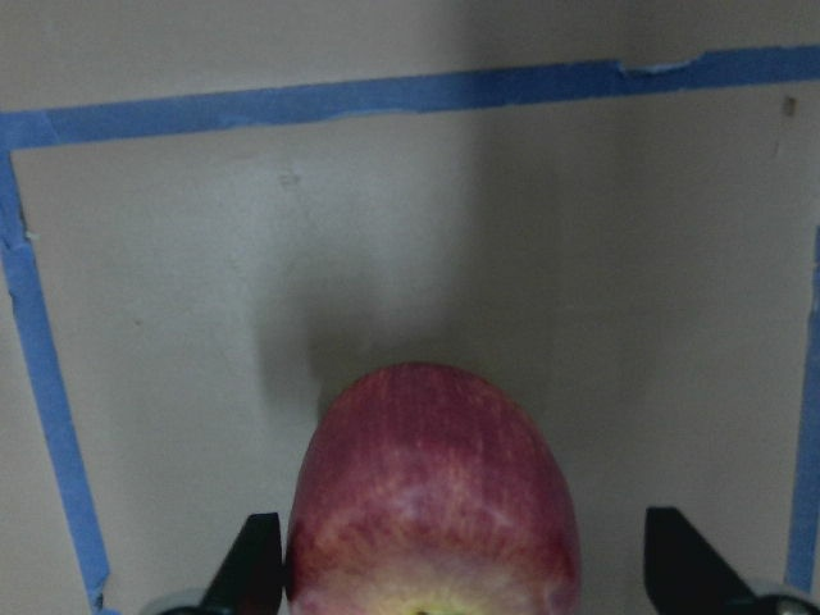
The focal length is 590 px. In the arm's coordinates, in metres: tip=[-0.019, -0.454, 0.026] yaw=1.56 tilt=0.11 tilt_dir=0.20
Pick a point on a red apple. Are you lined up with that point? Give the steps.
Red apple: pixel (431, 493)
Spot straight below the gripper: (459, 522)
Error right in the picture ≈ -0.008 m
Error up in the picture ≈ 0.023 m
Picture right, in the arm's axes = (cos(yaw), sin(yaw)) = (cos(1.56), sin(1.56)) = (0.011, 1.000)
Picture up, in the arm's axes = (-sin(yaw), cos(yaw)) = (-1.000, 0.011)
Move = error right × picture right + error up × picture up = -0.008 × (0.011, 1.000) + 0.023 × (-1.000, 0.011) = (-0.023, -0.008) m
New position = tip + move = (-0.019, -0.454) + (-0.023, -0.008) = (-0.042, -0.462) m
Length of the move = √((-0.023)² + (-0.008)²) = 0.024 m
Lined up (within 0.02 m)? 0.024 ≥ 0.02, so no
